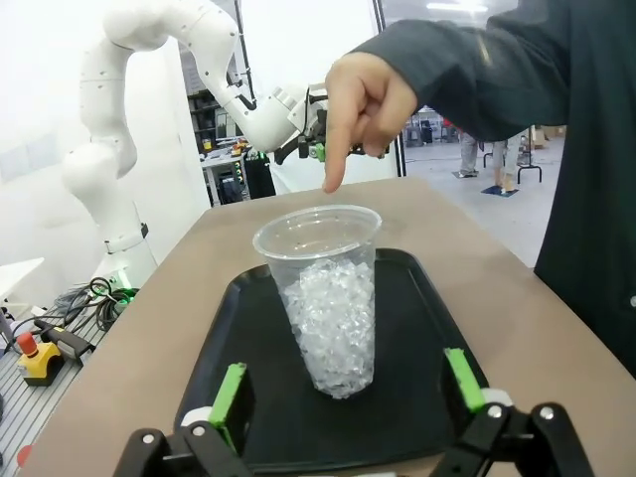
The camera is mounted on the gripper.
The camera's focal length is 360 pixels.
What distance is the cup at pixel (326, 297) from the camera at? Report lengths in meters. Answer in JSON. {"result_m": 0.237}
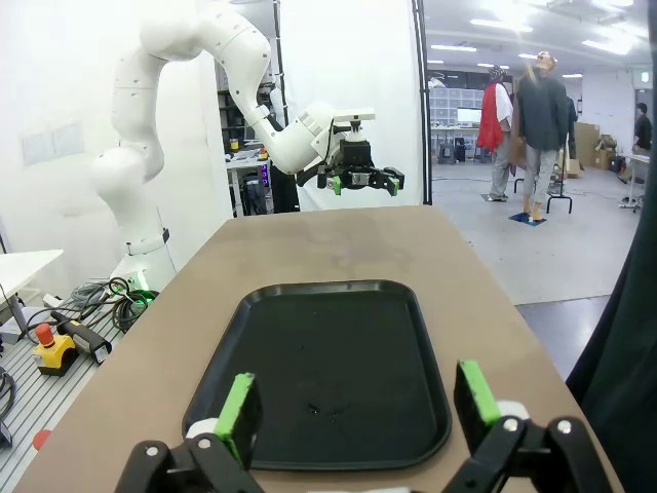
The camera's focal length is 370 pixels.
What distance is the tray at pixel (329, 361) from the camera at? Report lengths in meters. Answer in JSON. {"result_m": 0.428}
